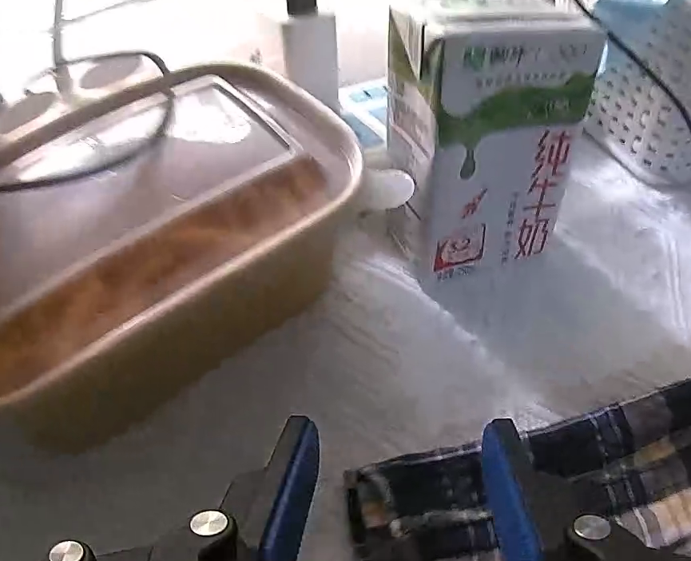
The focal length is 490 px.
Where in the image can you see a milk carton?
[492, 139]

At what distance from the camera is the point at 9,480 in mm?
142

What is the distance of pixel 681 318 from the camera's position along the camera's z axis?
183mm

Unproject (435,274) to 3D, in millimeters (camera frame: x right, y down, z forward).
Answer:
(36, -3, 196)

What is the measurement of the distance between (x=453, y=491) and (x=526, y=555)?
70 millimetres

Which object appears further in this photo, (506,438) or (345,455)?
(345,455)

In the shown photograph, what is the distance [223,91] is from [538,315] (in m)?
0.156

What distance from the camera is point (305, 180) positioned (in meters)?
0.159

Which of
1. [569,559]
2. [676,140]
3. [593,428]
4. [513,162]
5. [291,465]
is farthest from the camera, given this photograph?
[676,140]

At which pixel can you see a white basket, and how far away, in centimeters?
(684, 91), 19.5 centimeters

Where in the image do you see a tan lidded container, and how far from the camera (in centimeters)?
(140, 235), 13.7 centimeters

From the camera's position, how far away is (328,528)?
135 mm

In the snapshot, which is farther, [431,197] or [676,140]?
[676,140]

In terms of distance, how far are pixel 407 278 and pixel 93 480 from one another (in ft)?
0.480

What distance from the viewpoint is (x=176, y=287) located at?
0.133 meters

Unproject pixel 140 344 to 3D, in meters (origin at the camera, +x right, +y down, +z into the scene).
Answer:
(-0.058, 0.017, 0.129)

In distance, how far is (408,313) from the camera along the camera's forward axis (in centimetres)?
19.1

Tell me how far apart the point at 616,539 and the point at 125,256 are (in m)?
0.138

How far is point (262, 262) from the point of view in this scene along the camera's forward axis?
0.464 ft

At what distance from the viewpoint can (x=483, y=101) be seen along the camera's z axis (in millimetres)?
144
